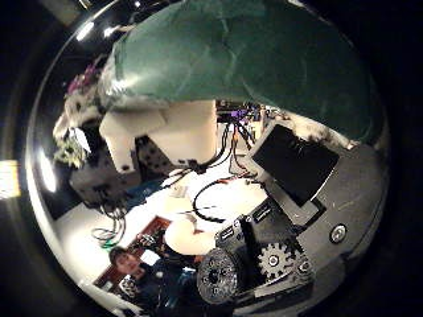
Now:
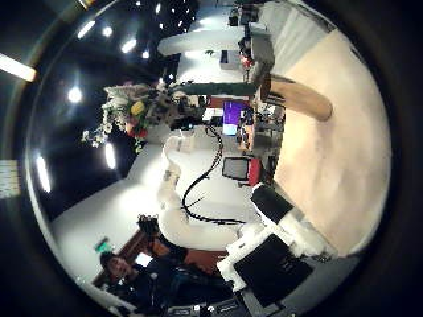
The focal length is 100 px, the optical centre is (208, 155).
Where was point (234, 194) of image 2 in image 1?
[241, 193]
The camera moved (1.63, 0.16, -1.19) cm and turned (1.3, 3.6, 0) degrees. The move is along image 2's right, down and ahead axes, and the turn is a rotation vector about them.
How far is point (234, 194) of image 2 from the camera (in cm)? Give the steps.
Same point in image 1: (241, 193)
Lens distortion: small
Corrected for the turn = (241, 193) rotated by (-1.3, -3.6, 0) degrees = (234, 195)
Parallax in y = 195 - 194 = 1 px, too small to triangulate
Depth by eye ≈ 196.8 cm
